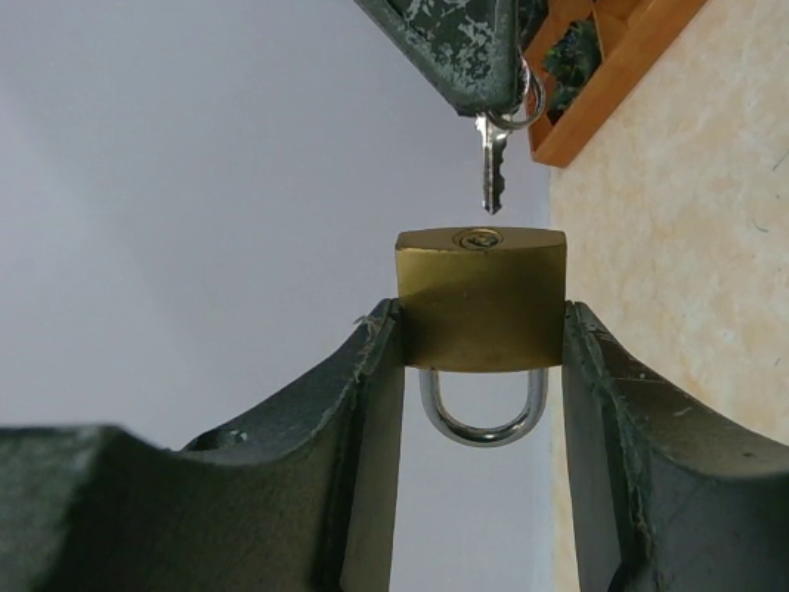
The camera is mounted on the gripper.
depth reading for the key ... 0.131 metres
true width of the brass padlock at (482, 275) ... 0.035 metres
